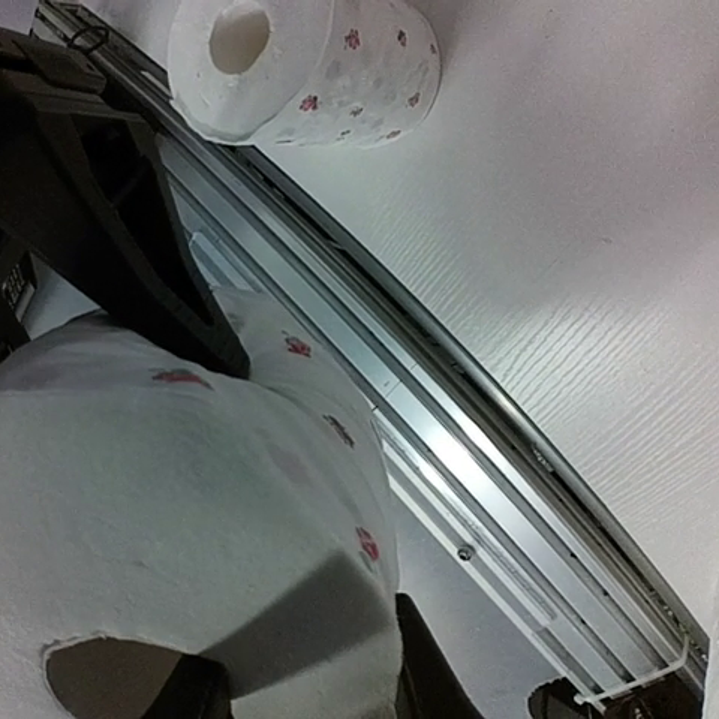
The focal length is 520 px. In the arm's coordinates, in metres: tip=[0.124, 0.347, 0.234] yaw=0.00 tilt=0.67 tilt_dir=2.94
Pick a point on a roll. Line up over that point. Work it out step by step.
Roll: at (262, 71)
Going straight down, the gripper lands at: (561, 339)
Gap right in the image ~ -0.118 m
Gap up in the image ~ 0.135 m
Image right, in the arm's axes = (cos(yaw), sin(yaw)) = (cos(0.00), sin(0.00)) = (1.000, 0.000)
Image up, in the arm's axes = (-sin(yaw), cos(yaw)) = (0.000, 1.000)
Move = gap right * image right + gap up * image up = -0.118 * (1.000, 0.000) + 0.135 * (0.000, 1.000) = (-0.118, 0.135) m
Target = tip + move = (0.124, 0.347) + (-0.118, 0.135) = (0.006, 0.482) m
Distance to move = sqrt((-0.118)**2 + 0.135**2) = 0.179 m
Lined up before moving (within 0.02 m)? 0.179 >= 0.02, so no
